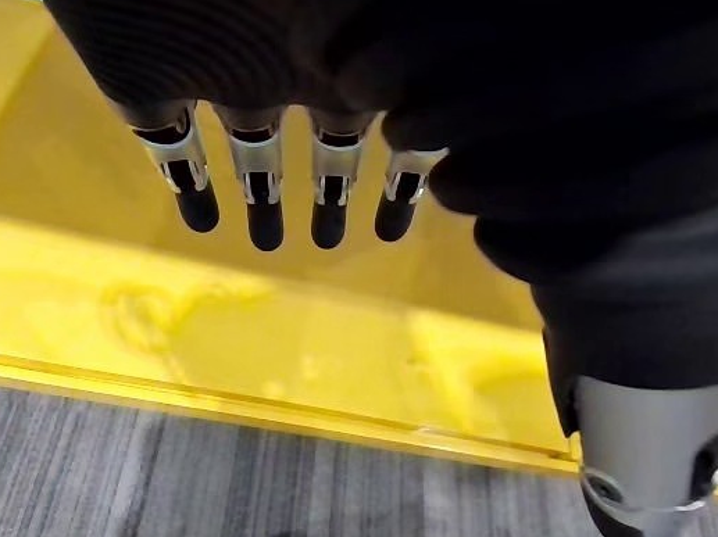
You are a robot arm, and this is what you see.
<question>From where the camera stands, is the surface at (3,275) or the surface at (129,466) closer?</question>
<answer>surface at (3,275)</answer>
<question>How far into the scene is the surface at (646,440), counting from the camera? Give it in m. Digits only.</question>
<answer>0.079</answer>
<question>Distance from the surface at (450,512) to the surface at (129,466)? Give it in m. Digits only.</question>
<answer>0.395</answer>
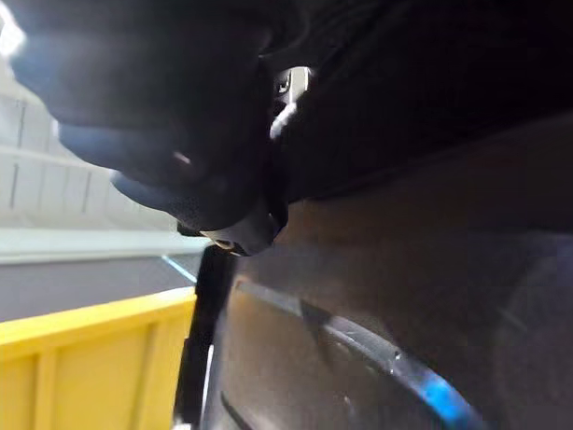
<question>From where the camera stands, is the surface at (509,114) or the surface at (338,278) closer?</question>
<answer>surface at (509,114)</answer>
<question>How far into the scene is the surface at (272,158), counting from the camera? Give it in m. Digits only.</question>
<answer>0.087</answer>
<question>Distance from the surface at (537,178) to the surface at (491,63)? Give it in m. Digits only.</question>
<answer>0.027</answer>
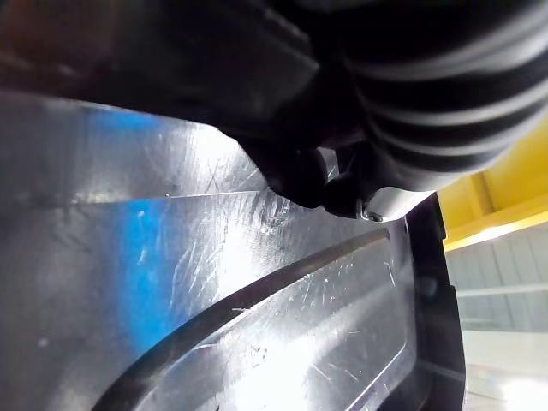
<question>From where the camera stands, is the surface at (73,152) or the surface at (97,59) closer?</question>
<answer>surface at (97,59)</answer>
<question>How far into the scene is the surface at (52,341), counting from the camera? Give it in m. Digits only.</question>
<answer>0.080</answer>
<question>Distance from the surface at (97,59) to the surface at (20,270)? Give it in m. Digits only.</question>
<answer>0.066</answer>
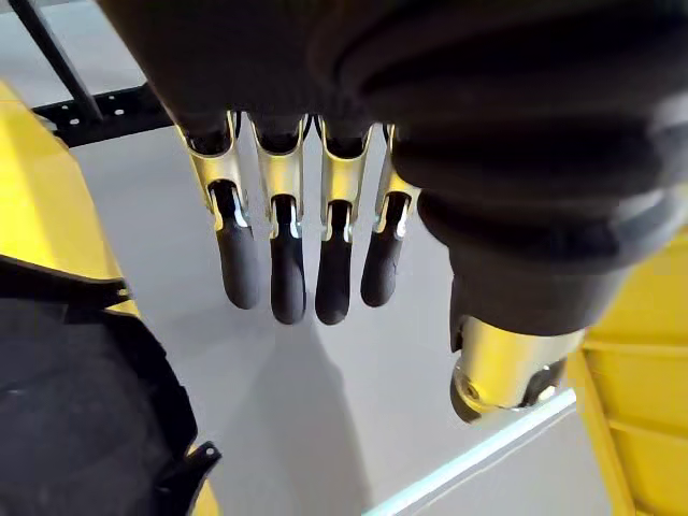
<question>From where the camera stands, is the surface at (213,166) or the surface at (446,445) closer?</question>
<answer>surface at (213,166)</answer>
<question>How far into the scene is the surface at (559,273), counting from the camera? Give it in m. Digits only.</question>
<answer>0.070</answer>
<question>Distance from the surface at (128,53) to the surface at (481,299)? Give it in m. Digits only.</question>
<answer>0.918</answer>
